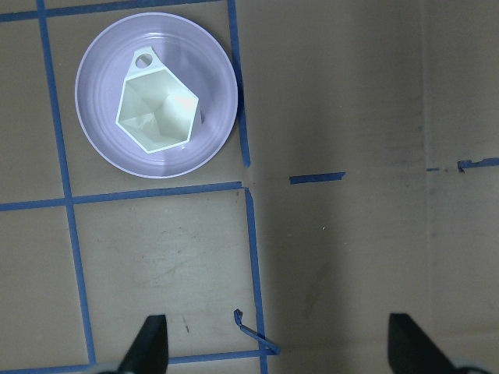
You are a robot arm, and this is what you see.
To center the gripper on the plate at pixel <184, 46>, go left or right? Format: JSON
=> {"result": "left"}
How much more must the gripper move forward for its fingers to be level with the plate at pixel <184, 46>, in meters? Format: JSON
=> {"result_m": 0.314}
